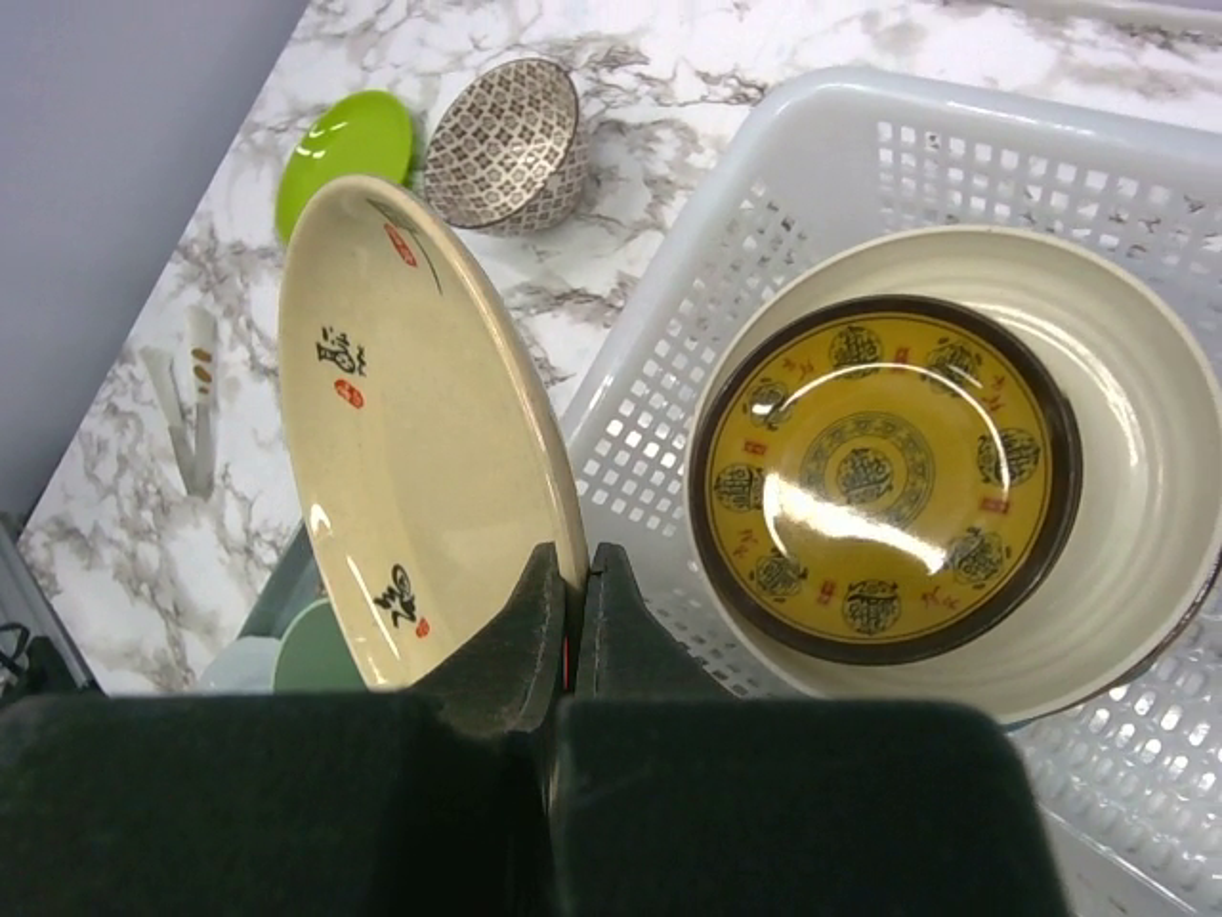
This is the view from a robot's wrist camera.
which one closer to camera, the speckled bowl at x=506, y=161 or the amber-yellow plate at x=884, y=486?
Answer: The amber-yellow plate, it seems.
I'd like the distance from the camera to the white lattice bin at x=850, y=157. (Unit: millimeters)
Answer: I'd estimate 330 mm.
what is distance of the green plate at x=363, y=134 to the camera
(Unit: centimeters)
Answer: Roughly 62.0 cm.
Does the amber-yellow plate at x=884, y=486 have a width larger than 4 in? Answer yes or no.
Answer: Yes.
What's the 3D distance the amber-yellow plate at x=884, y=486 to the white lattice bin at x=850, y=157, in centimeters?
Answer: Estimated: 14.7 cm.
